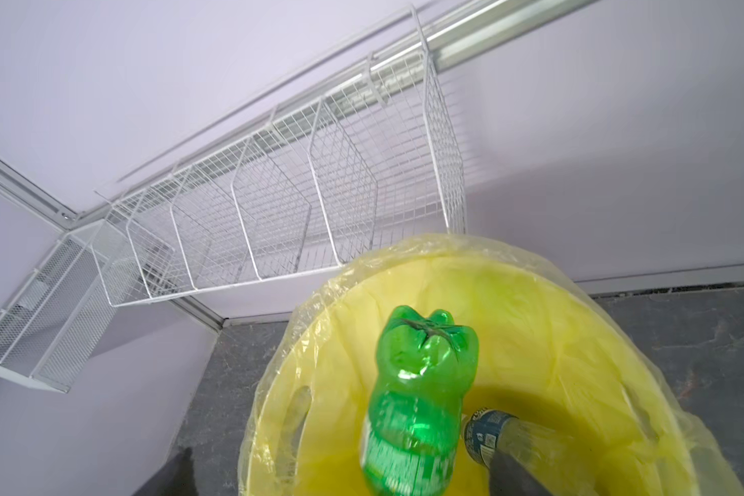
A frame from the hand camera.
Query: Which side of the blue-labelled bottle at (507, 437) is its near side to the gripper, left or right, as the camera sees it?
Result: Left.
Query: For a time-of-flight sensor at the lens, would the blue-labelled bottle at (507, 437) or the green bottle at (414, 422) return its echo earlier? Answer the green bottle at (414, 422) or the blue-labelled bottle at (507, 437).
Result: The green bottle.
